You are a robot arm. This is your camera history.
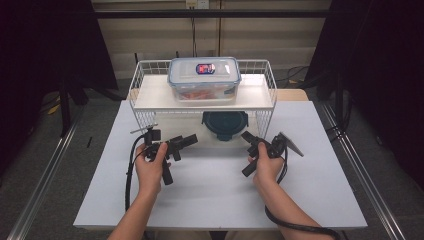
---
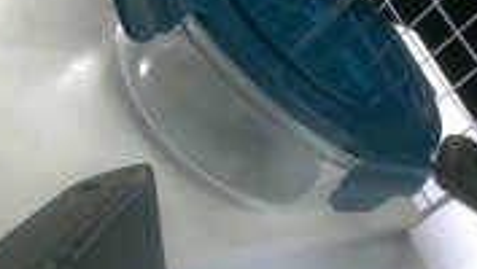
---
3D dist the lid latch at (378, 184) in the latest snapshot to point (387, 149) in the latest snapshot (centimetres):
2
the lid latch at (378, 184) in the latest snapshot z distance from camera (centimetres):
25
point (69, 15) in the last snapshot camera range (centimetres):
27
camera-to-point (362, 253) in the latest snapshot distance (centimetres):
31
